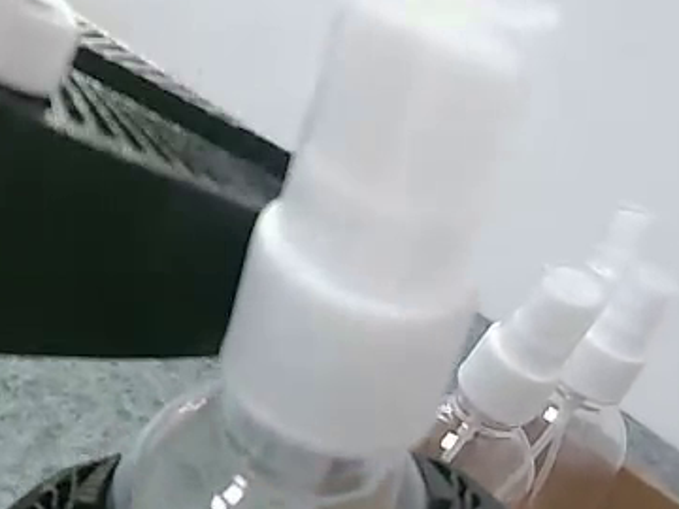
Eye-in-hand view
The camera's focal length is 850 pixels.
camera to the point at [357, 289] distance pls I'd estimate 0.083 m.
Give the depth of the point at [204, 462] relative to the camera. Estimated at 0.099 m.
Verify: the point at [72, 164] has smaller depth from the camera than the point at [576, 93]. yes
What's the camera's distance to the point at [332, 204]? The point at [332, 204] sits about 0.081 m away.
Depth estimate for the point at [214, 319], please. It's 0.093 m away.
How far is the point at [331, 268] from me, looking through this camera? 0.082 m.
